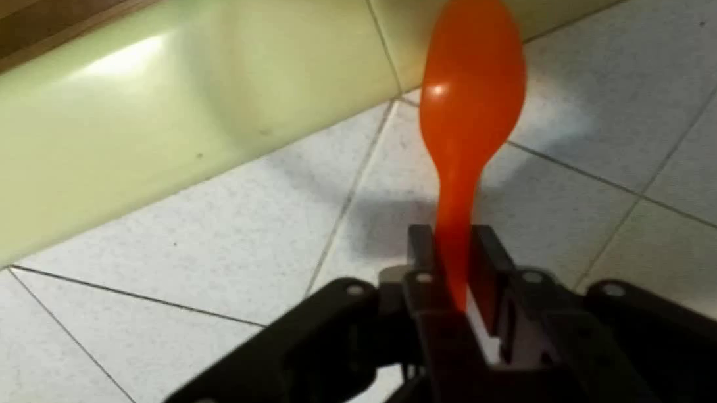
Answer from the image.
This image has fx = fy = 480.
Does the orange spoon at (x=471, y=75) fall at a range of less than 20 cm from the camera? yes
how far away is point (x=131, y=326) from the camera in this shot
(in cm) 19.2 cm
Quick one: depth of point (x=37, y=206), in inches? 6.3 in
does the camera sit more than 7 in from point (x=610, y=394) no
